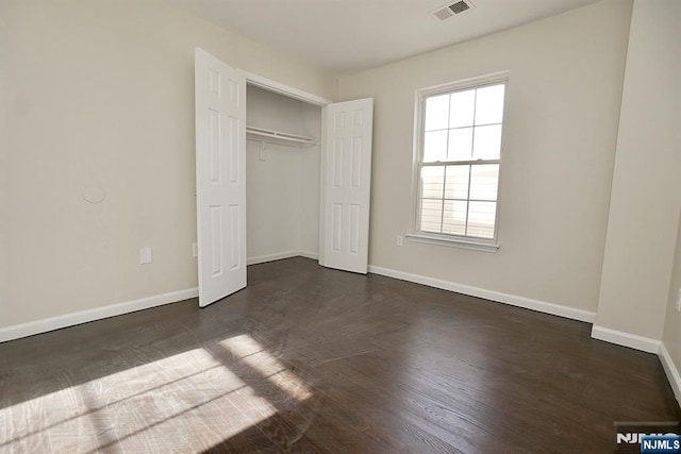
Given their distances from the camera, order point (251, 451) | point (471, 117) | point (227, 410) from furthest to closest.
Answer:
point (471, 117)
point (227, 410)
point (251, 451)

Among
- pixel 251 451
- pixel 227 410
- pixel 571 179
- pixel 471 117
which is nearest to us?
pixel 251 451

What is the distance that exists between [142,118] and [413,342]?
2844mm

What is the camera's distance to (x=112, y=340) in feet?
7.14

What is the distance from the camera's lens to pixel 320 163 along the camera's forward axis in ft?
15.6

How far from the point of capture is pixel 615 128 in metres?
2.52

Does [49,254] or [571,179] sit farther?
[571,179]

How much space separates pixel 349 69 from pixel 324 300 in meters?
2.99

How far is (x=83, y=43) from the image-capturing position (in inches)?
90.6

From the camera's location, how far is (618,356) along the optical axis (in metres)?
2.14

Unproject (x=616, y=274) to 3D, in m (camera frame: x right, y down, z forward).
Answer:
(2.05, 0.36, 2.31)

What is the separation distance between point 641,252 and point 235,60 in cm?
389

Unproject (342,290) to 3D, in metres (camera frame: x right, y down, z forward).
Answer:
(0.02, 0.70, 3.43)

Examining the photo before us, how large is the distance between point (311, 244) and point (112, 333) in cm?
315

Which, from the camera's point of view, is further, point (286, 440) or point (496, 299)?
point (496, 299)

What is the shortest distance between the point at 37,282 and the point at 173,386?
1.43m

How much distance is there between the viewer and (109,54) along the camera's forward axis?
7.95 ft

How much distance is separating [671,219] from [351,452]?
2.54 metres

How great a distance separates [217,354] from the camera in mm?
2035

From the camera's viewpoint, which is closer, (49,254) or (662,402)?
(662,402)

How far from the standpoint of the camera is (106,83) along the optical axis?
2426 mm

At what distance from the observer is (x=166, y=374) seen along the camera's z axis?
180cm

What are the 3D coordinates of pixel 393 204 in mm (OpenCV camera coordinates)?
(669, -284, 3961)
